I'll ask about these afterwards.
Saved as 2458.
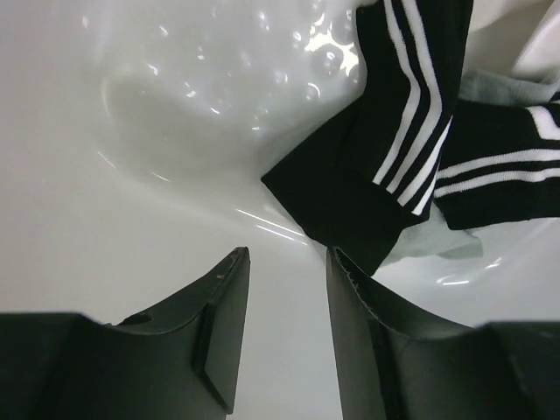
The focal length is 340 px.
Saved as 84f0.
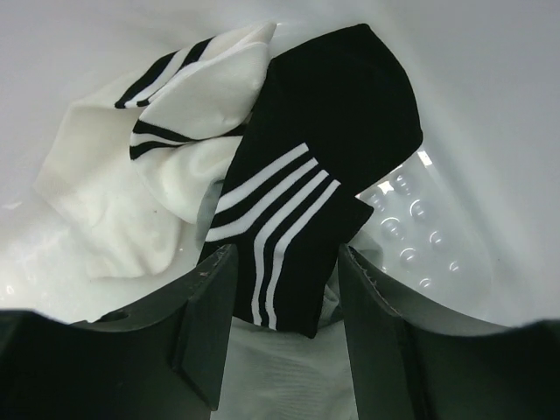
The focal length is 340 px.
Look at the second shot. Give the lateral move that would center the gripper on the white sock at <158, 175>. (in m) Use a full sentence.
Relative to the jaws, the side-to-side position of the white sock at <158, 175> is 0.063 m left.
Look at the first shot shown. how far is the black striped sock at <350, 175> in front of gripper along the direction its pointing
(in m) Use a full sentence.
The along-axis distance from the fingertips to the black striped sock at <350, 175> works out to 0.036 m.
